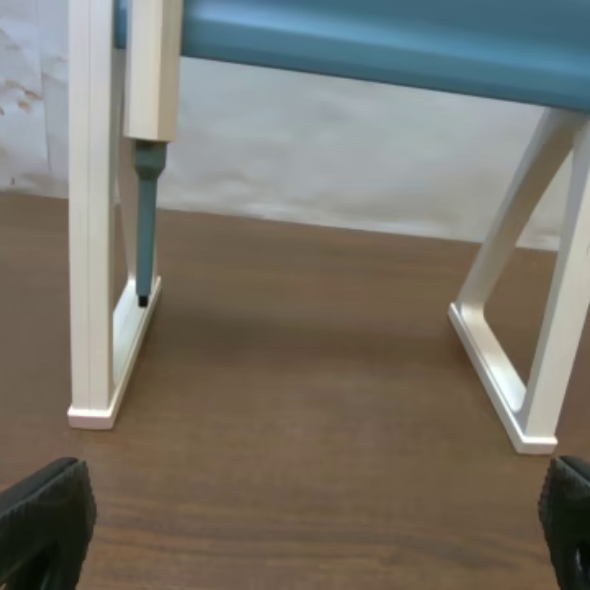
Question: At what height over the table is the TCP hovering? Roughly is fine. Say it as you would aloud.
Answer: seventeen centimetres

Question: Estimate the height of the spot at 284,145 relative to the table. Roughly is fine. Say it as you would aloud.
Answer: eight centimetres

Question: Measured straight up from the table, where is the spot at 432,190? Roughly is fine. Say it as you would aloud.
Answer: five centimetres

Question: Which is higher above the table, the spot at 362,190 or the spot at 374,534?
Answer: the spot at 362,190

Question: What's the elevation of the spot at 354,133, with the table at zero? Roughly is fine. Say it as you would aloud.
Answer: eleven centimetres

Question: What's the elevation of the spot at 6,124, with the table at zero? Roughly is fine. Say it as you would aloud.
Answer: seven centimetres

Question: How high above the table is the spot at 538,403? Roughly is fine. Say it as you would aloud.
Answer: four centimetres

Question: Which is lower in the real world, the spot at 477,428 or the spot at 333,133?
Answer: the spot at 477,428

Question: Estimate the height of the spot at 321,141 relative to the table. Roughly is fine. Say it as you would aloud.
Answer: nine centimetres

